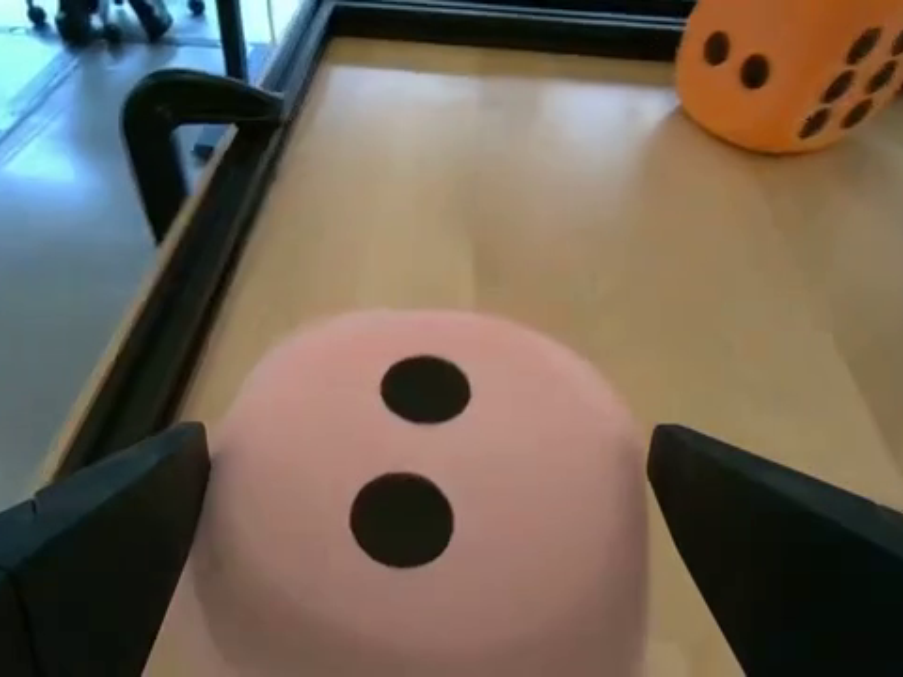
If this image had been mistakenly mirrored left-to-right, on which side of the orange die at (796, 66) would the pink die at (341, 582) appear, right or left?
right
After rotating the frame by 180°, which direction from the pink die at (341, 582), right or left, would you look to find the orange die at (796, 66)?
left
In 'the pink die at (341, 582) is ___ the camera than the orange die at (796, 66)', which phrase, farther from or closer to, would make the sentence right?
closer to
